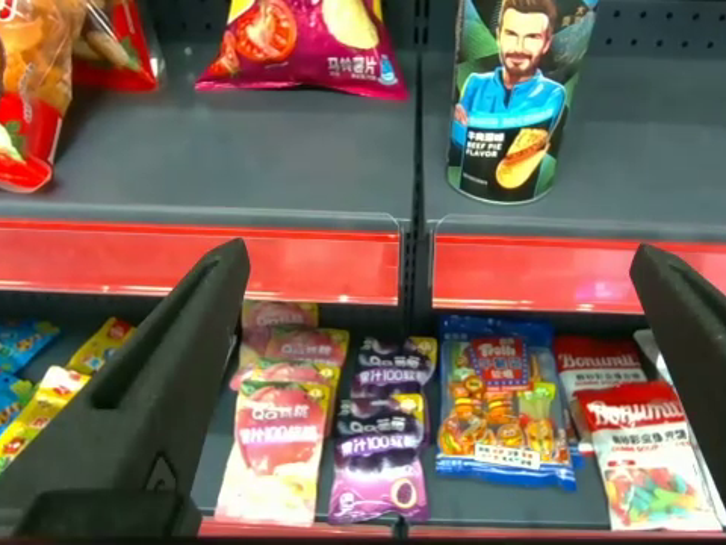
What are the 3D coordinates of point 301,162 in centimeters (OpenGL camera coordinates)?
(-3.8, 6.9, -31.7)

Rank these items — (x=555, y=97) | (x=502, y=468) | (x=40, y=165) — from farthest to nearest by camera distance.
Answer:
(x=502, y=468), (x=40, y=165), (x=555, y=97)

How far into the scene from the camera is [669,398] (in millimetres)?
585

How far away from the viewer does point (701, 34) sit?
450 mm

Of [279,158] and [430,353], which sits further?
[430,353]

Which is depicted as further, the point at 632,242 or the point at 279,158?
the point at 279,158

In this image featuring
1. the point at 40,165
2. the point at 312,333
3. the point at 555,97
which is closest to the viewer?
the point at 555,97

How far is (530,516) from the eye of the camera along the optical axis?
0.54 metres

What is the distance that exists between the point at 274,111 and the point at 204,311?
0.31m

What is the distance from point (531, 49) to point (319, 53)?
0.20 m

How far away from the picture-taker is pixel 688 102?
37.5cm

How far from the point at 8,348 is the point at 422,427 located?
0.58 metres

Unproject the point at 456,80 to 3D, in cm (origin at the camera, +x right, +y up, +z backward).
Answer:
(5.0, 10.1, -26.0)

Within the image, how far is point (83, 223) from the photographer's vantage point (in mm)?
287

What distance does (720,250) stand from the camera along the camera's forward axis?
0.24m

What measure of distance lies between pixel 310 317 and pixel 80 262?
46.1cm

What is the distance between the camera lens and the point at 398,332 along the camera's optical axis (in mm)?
717

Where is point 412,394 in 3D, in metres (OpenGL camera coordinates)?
(0.065, -0.158, -0.635)

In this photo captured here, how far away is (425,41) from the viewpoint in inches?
18.63

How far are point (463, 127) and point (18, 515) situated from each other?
9.74 inches

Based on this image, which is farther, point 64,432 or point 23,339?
point 23,339

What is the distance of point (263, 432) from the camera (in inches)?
23.56

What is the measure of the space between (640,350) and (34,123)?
28.71 inches
